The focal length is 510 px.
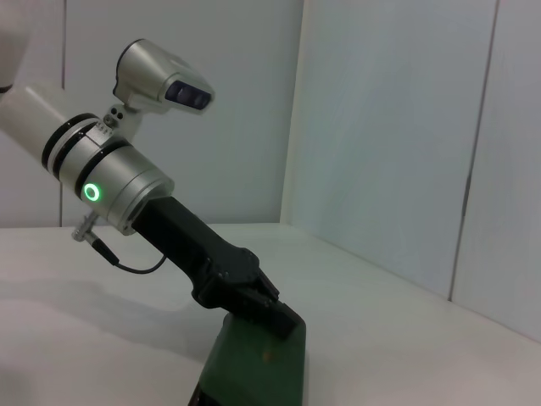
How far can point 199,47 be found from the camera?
81.5cm

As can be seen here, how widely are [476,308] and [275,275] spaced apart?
249mm

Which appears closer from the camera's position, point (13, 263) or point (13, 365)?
point (13, 365)

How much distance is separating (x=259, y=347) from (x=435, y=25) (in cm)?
46.6

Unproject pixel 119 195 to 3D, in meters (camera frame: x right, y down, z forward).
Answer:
(-0.114, -0.006, 0.391)

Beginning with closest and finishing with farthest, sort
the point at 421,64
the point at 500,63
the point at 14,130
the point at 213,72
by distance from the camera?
the point at 14,130 < the point at 500,63 < the point at 421,64 < the point at 213,72

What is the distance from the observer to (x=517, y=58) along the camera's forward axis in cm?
53.5

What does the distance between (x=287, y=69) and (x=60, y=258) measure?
494 millimetres

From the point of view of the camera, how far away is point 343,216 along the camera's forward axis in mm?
823

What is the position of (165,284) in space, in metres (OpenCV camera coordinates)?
(-0.123, 0.096, 0.605)

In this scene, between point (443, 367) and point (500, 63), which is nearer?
point (443, 367)

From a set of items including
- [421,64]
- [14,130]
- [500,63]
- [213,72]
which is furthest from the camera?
[213,72]

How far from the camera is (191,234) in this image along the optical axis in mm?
392

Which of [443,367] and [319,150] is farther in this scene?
[319,150]

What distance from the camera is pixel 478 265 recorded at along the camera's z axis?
592 mm

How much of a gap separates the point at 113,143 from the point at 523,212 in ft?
1.357

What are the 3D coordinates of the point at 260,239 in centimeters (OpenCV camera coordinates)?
(-1.6, 6.1, 84.8)

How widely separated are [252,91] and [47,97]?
0.511 metres

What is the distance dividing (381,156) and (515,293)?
0.266 meters

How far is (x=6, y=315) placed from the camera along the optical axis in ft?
1.577

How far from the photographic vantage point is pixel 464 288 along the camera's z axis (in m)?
0.612

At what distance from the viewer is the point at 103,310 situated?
514 mm

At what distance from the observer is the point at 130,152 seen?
40.7 cm
